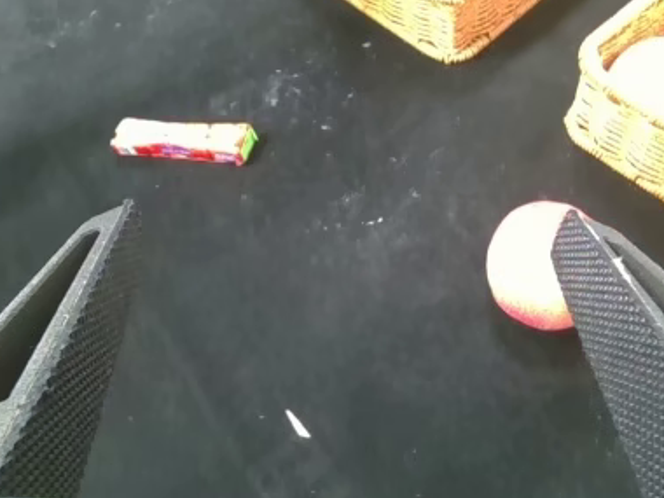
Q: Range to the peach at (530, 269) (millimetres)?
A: 316 millimetres
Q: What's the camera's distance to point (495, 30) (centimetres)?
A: 46.1 centimetres
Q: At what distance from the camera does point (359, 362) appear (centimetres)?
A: 37.0 centimetres
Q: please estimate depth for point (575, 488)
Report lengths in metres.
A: 0.312 metres
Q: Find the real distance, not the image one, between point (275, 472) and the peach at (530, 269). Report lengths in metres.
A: 0.195 metres
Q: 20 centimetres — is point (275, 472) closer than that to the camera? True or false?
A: false
